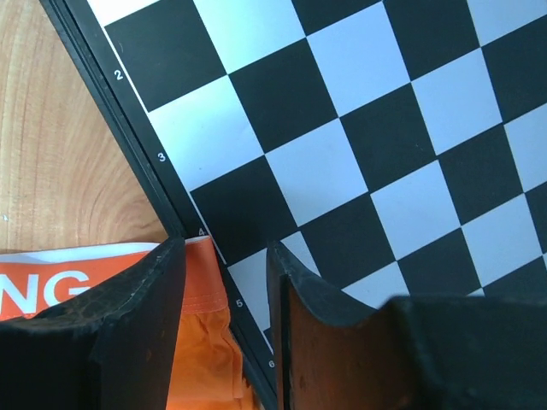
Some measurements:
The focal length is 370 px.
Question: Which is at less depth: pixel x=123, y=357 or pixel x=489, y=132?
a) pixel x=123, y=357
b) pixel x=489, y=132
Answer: a

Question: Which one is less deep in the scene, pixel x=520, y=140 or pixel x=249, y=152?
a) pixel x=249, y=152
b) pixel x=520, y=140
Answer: a

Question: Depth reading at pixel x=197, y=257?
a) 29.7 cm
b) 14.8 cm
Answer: b

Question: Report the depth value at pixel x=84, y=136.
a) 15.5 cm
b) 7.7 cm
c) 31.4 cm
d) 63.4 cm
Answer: a

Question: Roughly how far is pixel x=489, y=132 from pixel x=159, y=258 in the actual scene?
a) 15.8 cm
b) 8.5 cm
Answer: a

